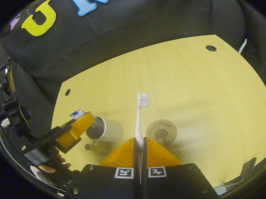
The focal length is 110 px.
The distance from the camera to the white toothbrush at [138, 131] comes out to 149mm.
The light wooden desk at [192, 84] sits 338mm from the camera.
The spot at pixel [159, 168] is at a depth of 69mm.
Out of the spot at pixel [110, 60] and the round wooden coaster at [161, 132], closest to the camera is the round wooden coaster at [161, 132].
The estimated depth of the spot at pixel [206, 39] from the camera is 416mm.
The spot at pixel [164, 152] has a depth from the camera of 102mm.
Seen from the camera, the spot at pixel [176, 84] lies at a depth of 366mm.
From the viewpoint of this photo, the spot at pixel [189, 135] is 263mm away.
